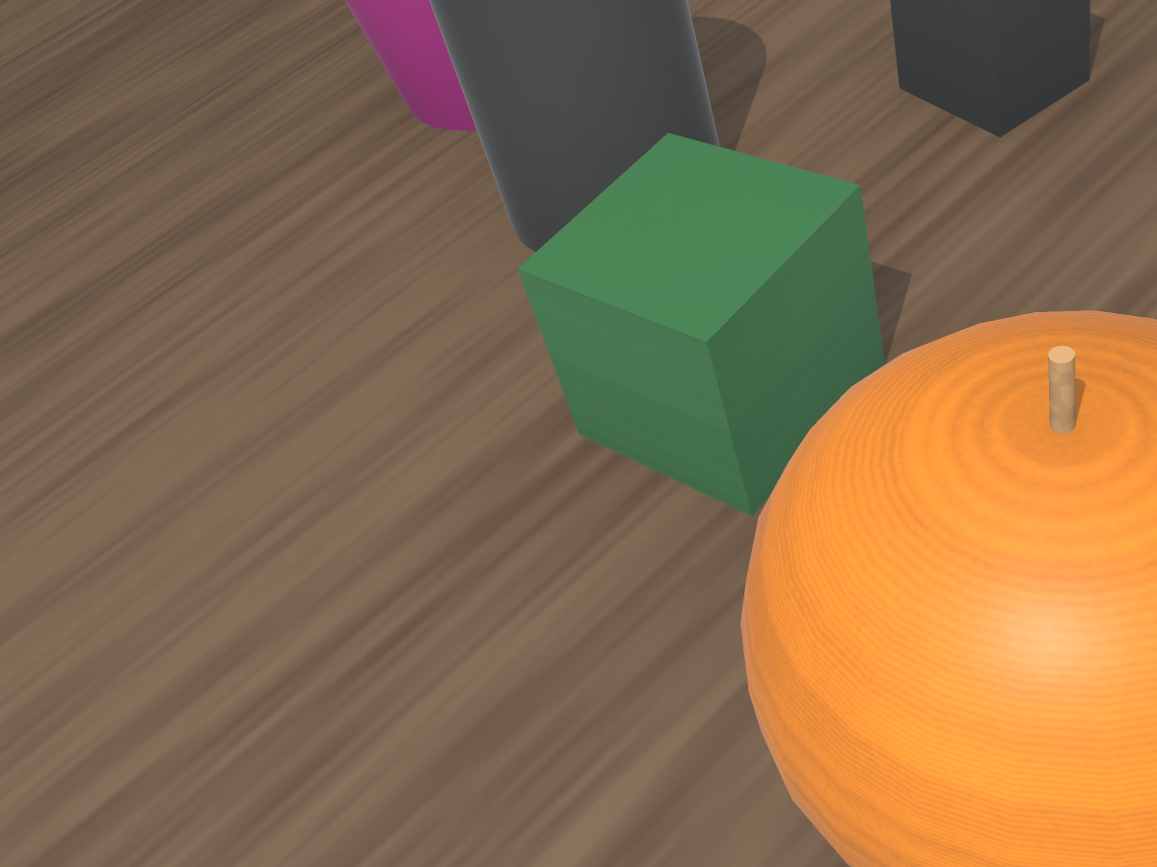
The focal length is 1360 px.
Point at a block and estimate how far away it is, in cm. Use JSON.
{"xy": [709, 313], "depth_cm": 21.4}
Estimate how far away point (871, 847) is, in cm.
14.8
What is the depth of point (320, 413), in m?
0.288
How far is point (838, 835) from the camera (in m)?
0.153
